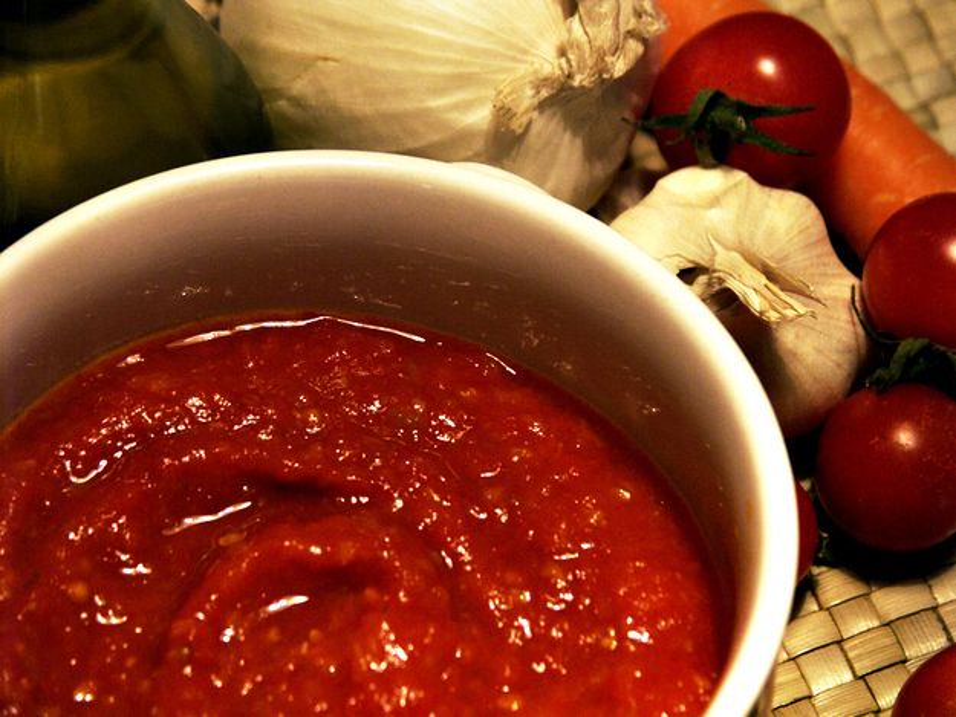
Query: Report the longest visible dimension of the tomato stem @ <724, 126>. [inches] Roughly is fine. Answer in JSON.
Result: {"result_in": 1}
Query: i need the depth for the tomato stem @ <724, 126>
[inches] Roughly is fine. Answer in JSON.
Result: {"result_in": 13}
